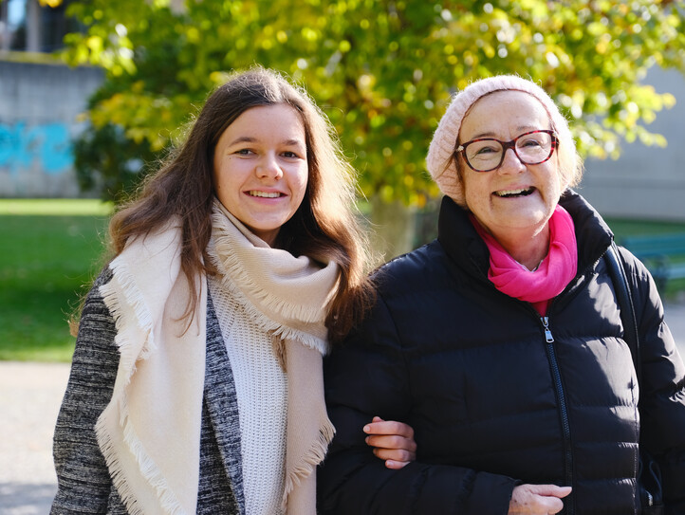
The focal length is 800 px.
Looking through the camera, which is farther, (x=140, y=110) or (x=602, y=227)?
(x=140, y=110)

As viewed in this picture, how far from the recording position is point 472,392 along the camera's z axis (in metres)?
2.25

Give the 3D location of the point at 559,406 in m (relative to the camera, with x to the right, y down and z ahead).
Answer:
(0.61, 0.42, 2.23)

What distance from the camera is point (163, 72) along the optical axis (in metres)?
10.4

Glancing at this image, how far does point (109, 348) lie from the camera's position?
2162 mm

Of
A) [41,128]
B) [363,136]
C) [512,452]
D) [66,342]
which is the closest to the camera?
[512,452]

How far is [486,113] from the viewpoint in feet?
7.79

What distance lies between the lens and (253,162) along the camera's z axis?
234 centimetres

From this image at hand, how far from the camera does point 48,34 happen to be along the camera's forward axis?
30000mm

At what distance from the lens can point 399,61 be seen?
489 cm

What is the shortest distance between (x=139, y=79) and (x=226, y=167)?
8.60 meters

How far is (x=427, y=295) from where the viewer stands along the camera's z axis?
7.80 ft

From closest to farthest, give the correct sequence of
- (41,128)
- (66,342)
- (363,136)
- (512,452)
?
(512,452)
(363,136)
(66,342)
(41,128)

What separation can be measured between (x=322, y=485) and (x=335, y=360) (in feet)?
1.21

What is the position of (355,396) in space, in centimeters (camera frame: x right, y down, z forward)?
(4, 40, 232)

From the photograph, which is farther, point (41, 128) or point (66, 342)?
point (41, 128)

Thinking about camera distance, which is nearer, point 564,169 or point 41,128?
point 564,169

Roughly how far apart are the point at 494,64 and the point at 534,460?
3.13m

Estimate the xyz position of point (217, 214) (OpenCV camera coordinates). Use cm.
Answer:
(-37, -13, 237)

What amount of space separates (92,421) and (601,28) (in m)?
3.90

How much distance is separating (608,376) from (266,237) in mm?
1100

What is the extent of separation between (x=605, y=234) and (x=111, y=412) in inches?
60.0

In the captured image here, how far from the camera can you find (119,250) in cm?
231
